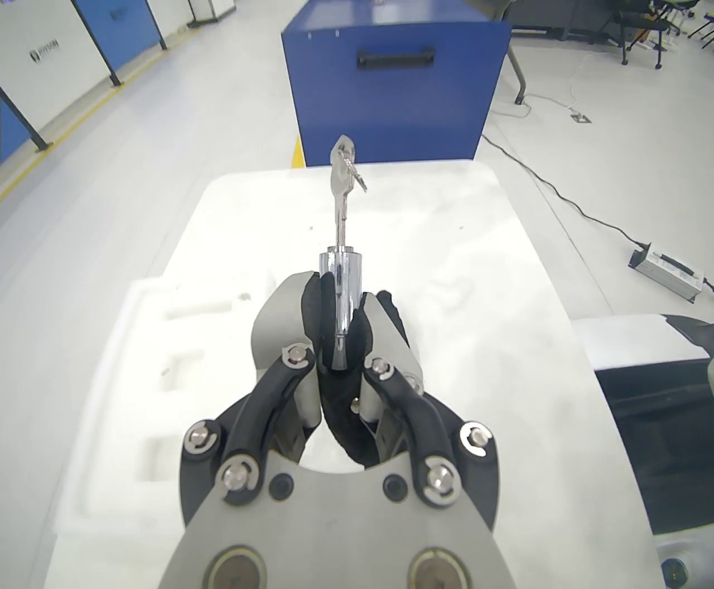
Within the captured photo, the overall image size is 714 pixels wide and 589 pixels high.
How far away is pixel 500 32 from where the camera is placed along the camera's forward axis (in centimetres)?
42.3

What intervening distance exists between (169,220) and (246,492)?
5.707 ft

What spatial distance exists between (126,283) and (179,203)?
57.0 centimetres

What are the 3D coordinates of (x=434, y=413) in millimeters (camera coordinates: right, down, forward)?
(25, 31, 73)

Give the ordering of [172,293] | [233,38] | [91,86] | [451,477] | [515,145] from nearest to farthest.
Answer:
[451,477] < [172,293] < [515,145] < [91,86] < [233,38]

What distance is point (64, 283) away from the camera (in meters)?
1.250

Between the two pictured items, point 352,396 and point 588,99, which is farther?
point 588,99

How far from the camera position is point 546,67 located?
228.6 cm

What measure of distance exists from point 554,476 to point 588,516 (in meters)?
0.042

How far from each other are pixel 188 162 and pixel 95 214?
663 mm

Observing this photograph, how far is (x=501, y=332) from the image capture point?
333 millimetres

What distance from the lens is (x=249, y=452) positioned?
2.44 inches

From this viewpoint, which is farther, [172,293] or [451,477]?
[172,293]

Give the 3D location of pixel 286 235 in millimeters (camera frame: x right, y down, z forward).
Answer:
(-97, -112, 467)

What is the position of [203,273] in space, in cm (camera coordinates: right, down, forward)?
(-22.4, -4.3, 42.9)

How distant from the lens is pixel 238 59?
2.923 metres

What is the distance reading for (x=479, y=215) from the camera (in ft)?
1.492

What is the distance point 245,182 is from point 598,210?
5.598ft

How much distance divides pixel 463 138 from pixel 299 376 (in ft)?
2.248

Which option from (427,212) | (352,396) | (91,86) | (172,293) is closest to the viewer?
(352,396)

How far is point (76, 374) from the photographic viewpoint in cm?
98.1

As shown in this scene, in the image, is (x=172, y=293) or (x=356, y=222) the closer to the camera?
(x=172, y=293)

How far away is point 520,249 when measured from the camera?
1.328 ft
